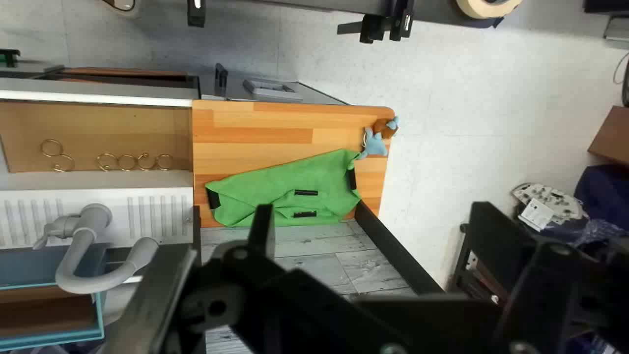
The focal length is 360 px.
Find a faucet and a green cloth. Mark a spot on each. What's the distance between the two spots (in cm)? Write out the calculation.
Faucet: at (81, 226), depth ≈ 57.4 cm
Green cloth: at (265, 186), depth ≈ 67.2 cm
Difference across the image ≈ 28.6 cm
Depth difference = 67.2 - 57.4 = 9.8 cm
Straight-line distance = √(difference across the image² + depth difference²) = √(28.6² + 9.8²) = 30.2 cm
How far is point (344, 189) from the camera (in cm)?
71.2
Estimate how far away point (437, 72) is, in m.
1.292
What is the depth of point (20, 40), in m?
0.949
